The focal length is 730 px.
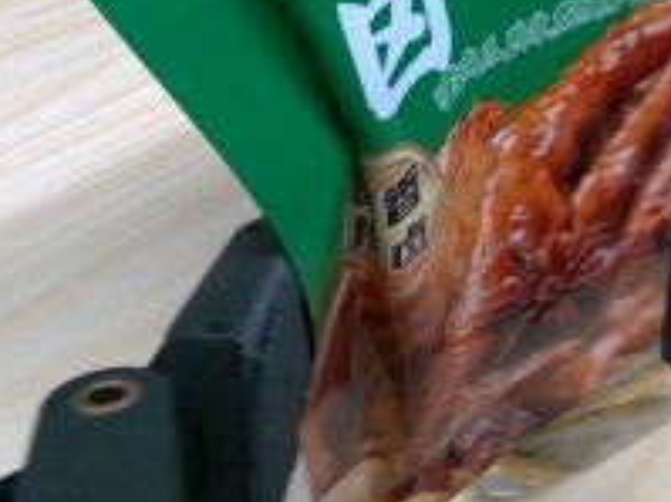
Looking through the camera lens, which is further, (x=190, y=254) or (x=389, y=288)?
(x=190, y=254)

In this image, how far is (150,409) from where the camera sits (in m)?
0.07

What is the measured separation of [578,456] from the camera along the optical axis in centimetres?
19.1

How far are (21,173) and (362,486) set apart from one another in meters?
0.18

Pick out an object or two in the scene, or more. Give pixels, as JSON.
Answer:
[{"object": "pouch", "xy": [510, 99]}]

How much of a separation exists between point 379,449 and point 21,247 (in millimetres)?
150

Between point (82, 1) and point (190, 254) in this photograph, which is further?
point (82, 1)

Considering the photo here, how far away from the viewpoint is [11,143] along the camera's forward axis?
265 millimetres

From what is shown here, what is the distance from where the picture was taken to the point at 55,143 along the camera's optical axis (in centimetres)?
26.5

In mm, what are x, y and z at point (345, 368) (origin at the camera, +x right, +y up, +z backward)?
(2, -19, -118)

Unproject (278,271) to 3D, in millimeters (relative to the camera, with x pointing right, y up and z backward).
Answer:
(-6, -2, -85)

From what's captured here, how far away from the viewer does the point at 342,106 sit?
0.336 ft

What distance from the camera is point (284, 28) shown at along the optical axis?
0.315 ft

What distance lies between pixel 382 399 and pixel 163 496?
7.2 centimetres

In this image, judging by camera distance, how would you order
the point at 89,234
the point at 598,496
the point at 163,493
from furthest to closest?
the point at 89,234, the point at 598,496, the point at 163,493

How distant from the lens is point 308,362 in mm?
92

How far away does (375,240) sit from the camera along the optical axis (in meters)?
0.11

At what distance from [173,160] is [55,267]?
5.5cm
